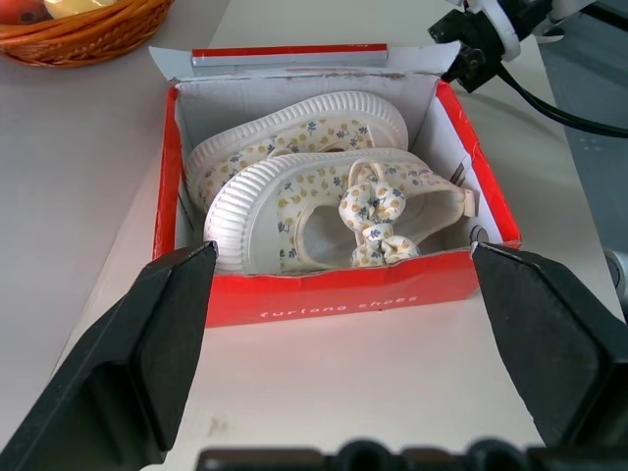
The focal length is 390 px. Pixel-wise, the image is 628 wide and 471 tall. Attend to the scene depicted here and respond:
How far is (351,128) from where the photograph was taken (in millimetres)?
254

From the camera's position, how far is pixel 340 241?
24.0 centimetres

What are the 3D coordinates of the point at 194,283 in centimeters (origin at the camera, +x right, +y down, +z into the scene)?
(-2.6, 1.0, 8.5)

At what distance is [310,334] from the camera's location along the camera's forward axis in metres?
0.239

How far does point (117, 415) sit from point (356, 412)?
18.0cm

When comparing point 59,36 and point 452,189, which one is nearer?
point 452,189

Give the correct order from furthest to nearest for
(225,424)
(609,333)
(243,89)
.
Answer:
1. (243,89)
2. (225,424)
3. (609,333)

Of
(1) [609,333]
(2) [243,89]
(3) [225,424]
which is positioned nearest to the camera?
(1) [609,333]

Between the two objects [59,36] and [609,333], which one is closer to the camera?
[609,333]

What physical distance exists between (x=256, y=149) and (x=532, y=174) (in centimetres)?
23.3

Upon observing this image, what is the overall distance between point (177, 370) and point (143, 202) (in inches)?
9.90

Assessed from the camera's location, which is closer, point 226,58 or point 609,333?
point 609,333

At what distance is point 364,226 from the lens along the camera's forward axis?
0.210 meters

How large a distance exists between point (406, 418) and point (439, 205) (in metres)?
0.126

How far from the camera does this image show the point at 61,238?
0.273 m

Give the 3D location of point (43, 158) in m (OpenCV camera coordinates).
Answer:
(-0.221, -0.064, 0.312)

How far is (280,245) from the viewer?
0.214m

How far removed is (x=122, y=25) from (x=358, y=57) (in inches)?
8.72

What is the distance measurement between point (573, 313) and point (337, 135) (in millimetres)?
204

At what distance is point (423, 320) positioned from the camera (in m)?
0.248

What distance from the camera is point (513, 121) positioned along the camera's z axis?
352 mm

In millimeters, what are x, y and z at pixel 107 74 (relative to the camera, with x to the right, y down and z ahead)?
(-196, -156, 364)

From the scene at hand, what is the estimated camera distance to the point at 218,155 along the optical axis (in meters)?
0.245
